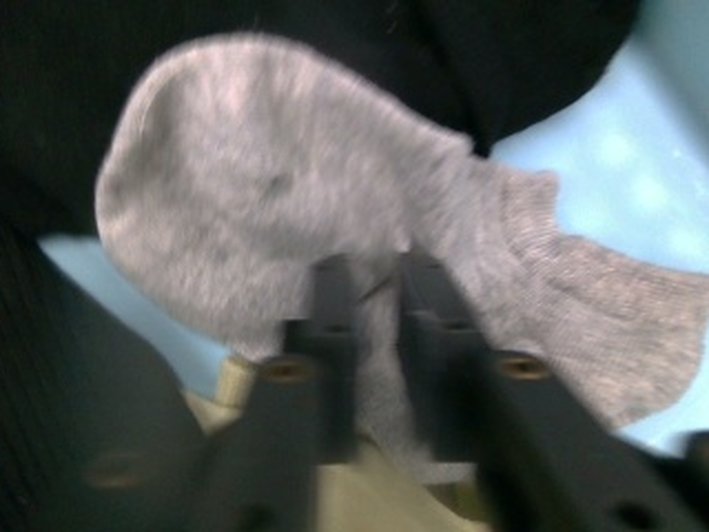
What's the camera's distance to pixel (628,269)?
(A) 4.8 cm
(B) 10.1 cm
B
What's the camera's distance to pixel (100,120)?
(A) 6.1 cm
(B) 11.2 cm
B
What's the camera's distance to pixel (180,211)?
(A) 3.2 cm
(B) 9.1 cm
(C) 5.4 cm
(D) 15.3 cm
B
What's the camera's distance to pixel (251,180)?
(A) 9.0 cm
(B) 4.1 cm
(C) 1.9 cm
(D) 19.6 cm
A
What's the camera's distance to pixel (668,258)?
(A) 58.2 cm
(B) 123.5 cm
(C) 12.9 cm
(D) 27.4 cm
C
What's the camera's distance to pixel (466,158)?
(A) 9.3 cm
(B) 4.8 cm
A
